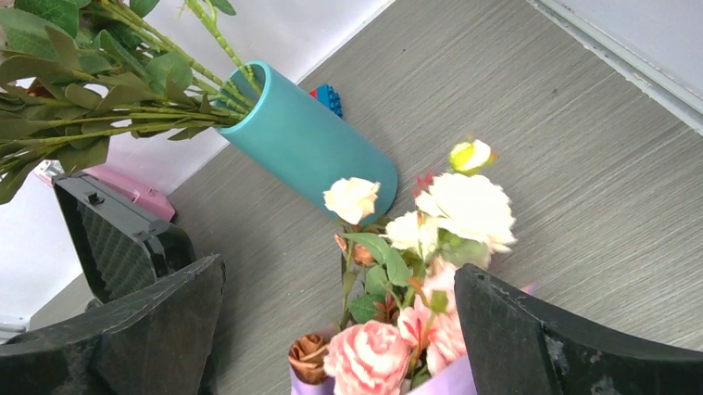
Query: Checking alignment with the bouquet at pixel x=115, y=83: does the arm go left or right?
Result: Left.
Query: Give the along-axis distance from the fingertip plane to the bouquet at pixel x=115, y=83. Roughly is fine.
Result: About 6 inches.
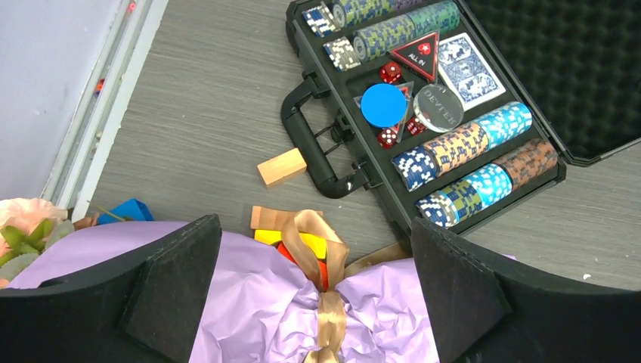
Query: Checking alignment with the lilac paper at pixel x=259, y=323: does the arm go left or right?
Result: Left.
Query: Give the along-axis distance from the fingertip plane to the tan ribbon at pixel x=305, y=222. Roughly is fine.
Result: About 4 inches.
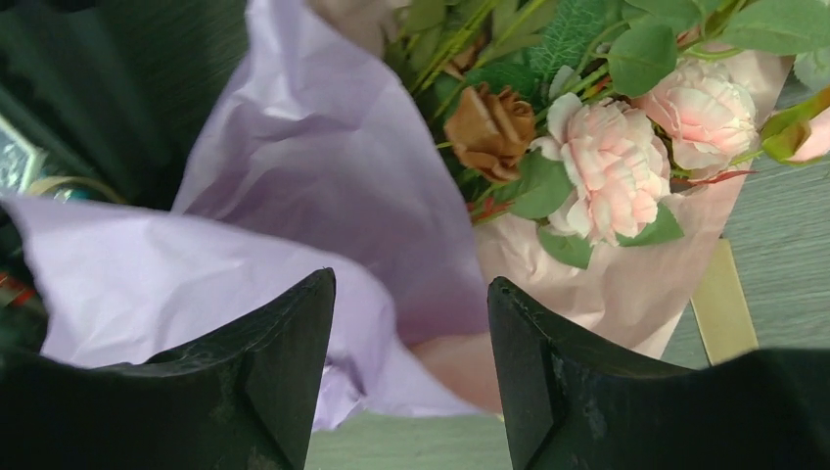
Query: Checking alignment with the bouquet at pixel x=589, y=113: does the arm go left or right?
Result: Right.
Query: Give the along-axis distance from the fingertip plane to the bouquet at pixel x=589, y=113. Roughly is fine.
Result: About 3 inches.
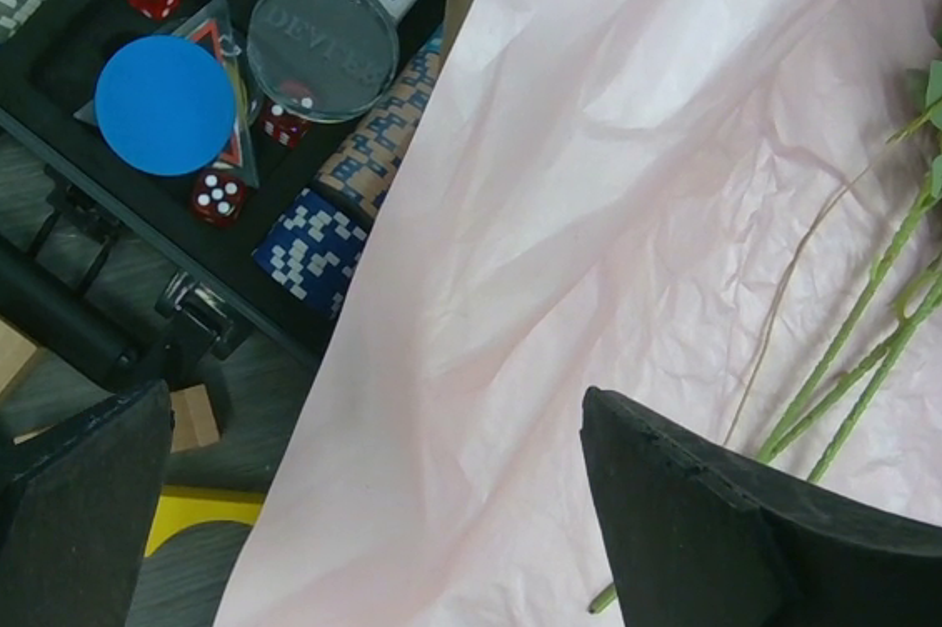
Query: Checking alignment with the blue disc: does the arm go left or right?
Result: Left.
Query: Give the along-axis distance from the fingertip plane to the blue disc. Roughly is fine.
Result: About 6 inches.
